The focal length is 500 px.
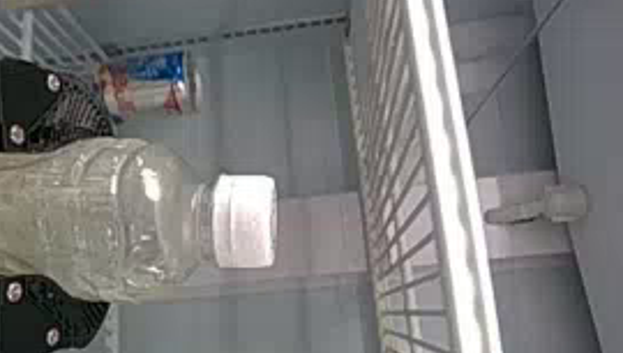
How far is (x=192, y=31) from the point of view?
1.813 ft

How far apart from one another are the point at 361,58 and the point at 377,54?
0.154 m

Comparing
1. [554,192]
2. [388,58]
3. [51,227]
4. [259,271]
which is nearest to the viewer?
[51,227]

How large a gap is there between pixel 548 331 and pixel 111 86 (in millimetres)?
460

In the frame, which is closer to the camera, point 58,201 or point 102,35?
point 58,201

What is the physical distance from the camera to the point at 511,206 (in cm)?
50.1

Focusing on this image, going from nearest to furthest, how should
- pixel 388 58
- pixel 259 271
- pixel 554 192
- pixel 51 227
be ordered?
pixel 51 227 < pixel 388 58 < pixel 554 192 < pixel 259 271

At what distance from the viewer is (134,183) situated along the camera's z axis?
0.463 feet

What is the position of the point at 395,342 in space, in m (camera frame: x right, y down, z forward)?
(0.078, 0.157, 0.469)

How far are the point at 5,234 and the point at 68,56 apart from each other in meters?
0.419

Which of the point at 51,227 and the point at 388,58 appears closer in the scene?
the point at 51,227

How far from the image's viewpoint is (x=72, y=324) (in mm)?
153

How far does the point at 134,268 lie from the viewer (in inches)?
5.60

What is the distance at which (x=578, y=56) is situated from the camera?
0.477m

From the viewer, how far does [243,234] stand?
0.492ft

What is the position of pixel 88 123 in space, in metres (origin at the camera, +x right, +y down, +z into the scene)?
(-0.076, -0.018, 0.165)

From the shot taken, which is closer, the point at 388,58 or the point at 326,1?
the point at 388,58

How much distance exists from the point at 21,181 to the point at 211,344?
41.7 centimetres

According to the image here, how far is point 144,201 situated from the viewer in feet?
0.461

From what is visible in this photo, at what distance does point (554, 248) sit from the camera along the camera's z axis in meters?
0.500

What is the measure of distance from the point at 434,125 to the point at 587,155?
0.341m

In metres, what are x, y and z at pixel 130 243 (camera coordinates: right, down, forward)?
(-0.052, 0.019, 0.139)

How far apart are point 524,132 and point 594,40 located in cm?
11.6
